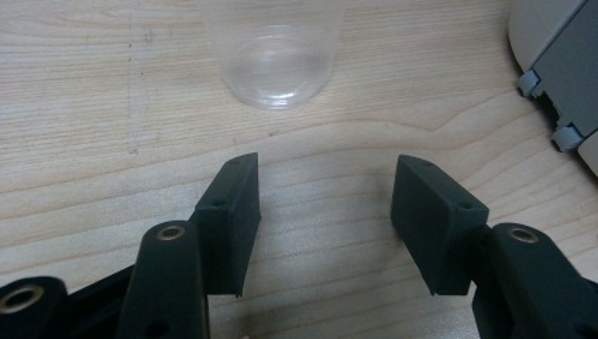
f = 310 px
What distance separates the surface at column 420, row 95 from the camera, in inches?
Approximately 5.3 inches.
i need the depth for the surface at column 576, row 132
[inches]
Roughly 4.5 inches.
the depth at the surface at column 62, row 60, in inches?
The surface at column 62, row 60 sits about 5.7 inches away.
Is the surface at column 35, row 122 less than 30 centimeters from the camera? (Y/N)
Y.
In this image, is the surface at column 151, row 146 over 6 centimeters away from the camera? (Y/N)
Y.
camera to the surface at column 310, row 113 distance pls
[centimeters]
The surface at column 310, row 113 sits about 13.1 centimeters away.
